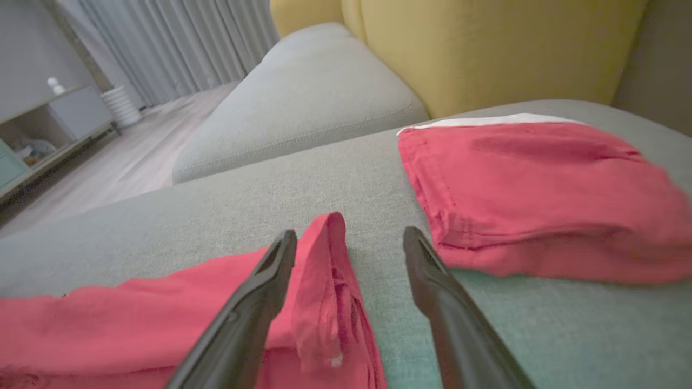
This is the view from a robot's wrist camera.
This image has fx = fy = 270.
checking depth order, pixel [206, 205] or the red folded garment near [540, 184] nearer the camera?
1. the red folded garment near [540, 184] 2. pixel [206, 205]
Answer: 1.
Which has the larger depth value, pixel [115, 324] or the yellow cushion near [486, 48]?
1. pixel [115, 324] 2. the yellow cushion near [486, 48]
Answer: 2.
Give me the range from the camera to pixel [460, 219].
1. 29.6 centimetres 2. 15.2 centimetres
Answer: 2.
pixel [633, 302] further than 20 centimetres from cam
1. Yes 2. No
Answer: 2.
Of pixel [59, 19] and pixel [334, 126], which sits deeper in the scene?
1. pixel [334, 126] 2. pixel [59, 19]
Answer: 2.
